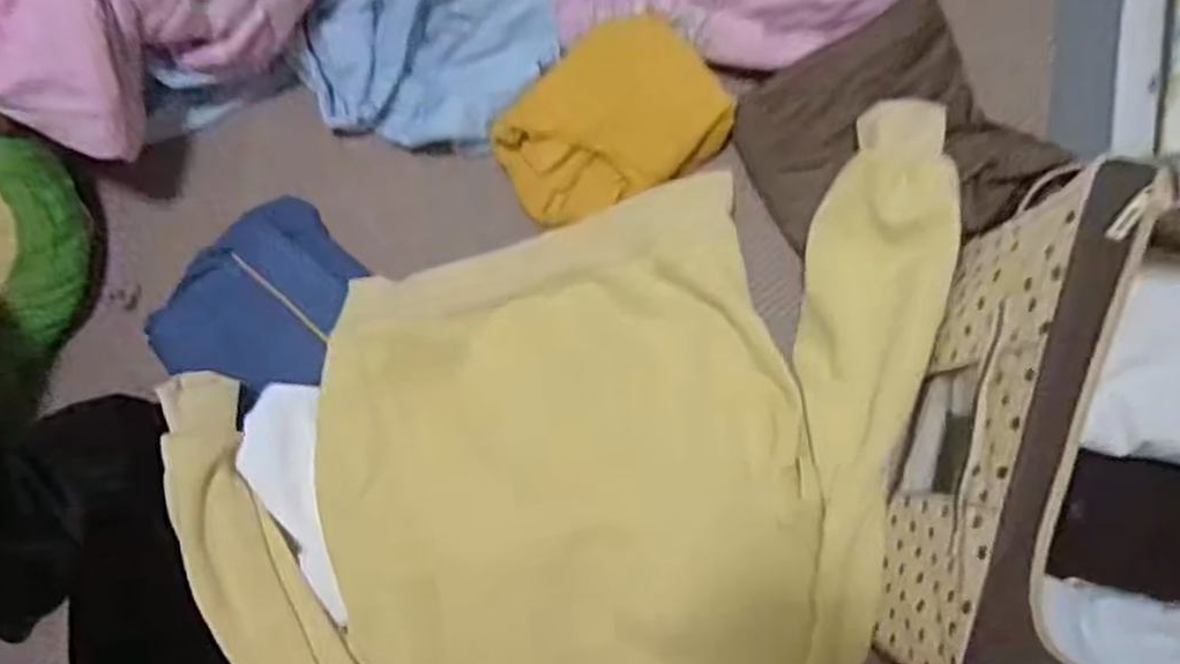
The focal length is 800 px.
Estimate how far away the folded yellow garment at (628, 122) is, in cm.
81.2
